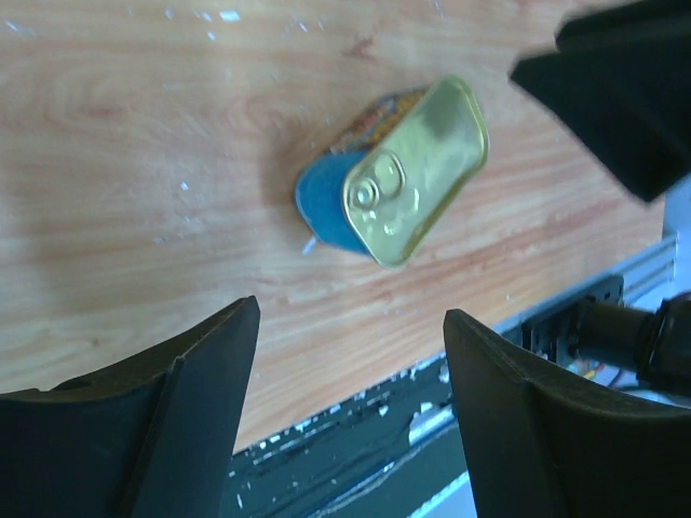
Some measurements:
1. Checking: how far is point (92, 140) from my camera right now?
16.2 centimeters
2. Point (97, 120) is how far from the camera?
16.2 centimeters
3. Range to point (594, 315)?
41.4 centimeters
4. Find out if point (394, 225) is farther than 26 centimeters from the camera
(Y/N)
N
